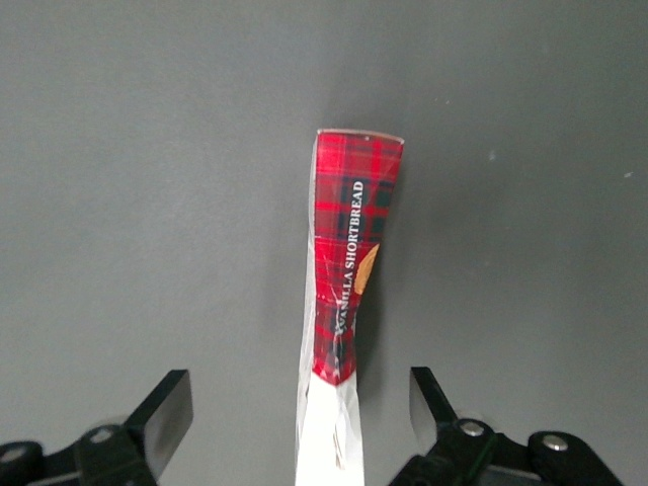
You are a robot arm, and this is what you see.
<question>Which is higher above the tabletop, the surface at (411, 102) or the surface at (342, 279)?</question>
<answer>The surface at (342, 279).</answer>
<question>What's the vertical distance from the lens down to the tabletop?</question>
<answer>291mm.</answer>
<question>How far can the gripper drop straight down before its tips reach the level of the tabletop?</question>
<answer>142mm.</answer>
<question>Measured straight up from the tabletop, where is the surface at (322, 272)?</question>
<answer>94mm.</answer>
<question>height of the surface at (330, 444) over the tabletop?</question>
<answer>102mm.</answer>
